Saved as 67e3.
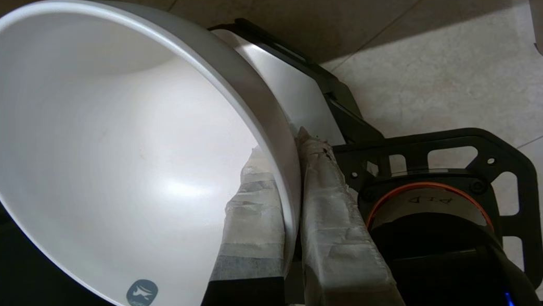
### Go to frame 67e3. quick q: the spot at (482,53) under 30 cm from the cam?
Nope.

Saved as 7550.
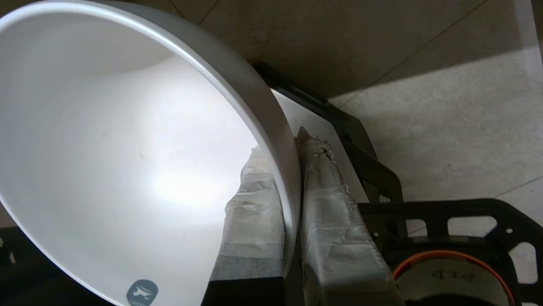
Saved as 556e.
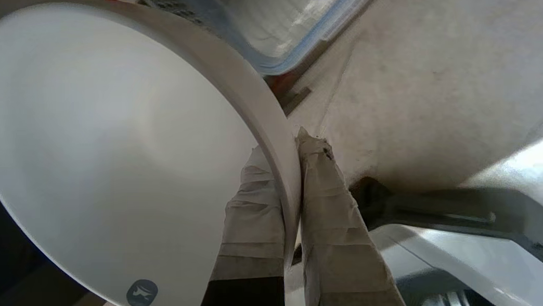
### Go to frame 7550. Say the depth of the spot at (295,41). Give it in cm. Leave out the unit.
67.5

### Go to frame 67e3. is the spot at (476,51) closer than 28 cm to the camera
Nope.

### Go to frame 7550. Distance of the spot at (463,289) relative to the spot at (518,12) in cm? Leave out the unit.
52.4

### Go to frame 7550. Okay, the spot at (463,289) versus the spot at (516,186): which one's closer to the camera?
spot at (463,289)

